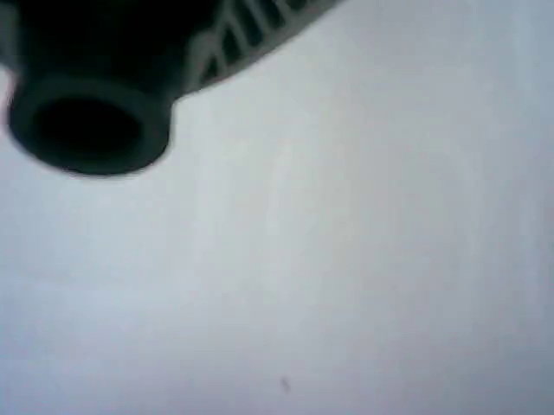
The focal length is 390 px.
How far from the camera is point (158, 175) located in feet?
0.727

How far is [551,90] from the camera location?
0.191 m

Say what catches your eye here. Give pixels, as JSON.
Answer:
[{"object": "black sleeve", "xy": [86, 130]}]
